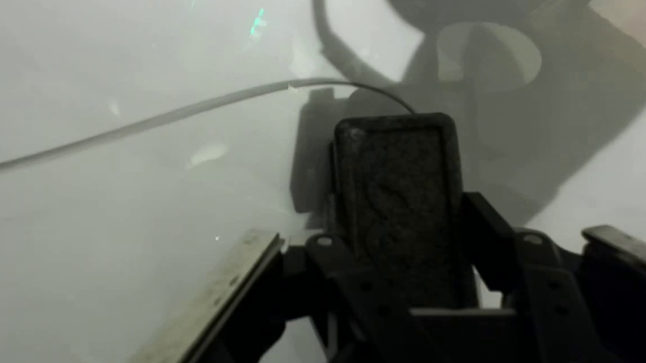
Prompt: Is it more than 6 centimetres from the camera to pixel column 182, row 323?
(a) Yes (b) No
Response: (a)

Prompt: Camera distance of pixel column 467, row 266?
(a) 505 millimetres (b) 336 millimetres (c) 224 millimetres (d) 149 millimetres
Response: (d)

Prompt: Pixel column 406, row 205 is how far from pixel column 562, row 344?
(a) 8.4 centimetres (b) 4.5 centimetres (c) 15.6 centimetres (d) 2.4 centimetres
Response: (a)

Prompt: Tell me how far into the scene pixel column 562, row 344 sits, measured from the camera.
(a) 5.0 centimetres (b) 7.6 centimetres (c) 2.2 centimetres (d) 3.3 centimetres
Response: (b)

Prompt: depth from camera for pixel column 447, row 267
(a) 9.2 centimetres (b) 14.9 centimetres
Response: (b)

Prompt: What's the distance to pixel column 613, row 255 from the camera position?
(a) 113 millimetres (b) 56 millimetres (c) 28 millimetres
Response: (a)

